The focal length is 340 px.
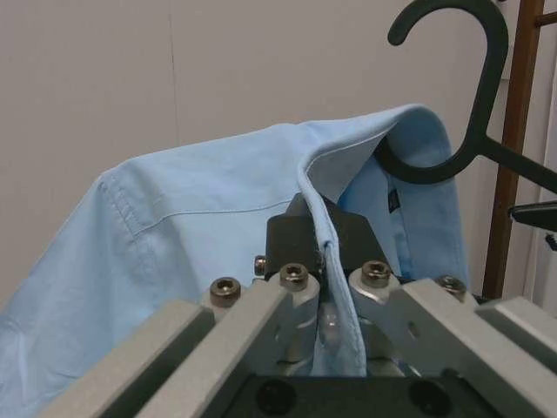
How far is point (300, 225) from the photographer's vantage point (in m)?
0.158

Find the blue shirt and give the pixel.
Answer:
(227, 200)
